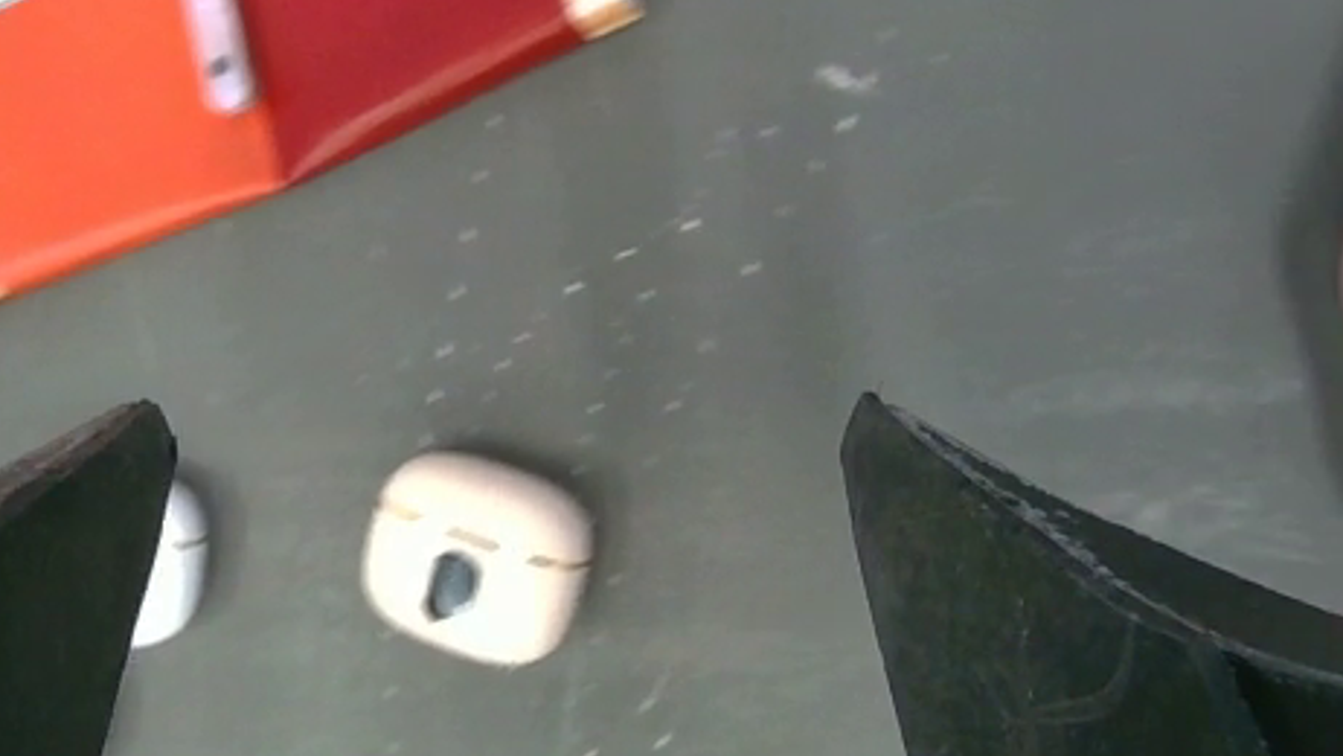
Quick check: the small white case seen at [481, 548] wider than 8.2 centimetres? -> No
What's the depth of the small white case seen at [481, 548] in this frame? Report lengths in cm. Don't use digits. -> Twenty-seven centimetres
